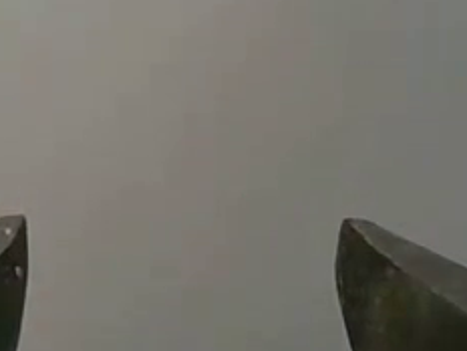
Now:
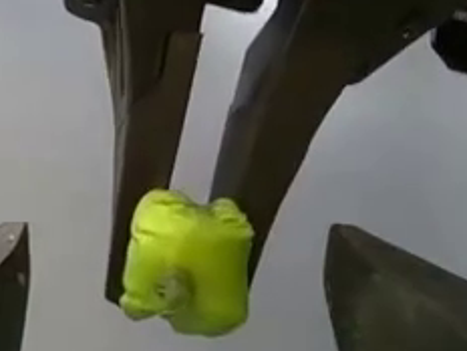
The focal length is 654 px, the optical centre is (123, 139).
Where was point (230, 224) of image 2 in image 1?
moved
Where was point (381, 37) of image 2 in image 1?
moved
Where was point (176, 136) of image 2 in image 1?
moved
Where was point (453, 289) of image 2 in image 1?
on the gripper
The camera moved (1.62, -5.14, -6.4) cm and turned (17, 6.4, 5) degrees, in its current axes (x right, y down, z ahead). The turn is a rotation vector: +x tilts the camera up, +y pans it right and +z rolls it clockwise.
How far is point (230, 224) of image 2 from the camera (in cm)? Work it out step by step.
In image 1: it moved, so can't triangulate
Depth ≈ 11.1 cm
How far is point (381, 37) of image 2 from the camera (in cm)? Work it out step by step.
In image 1: it moved, so can't triangulate
Depth ≈ 11.9 cm
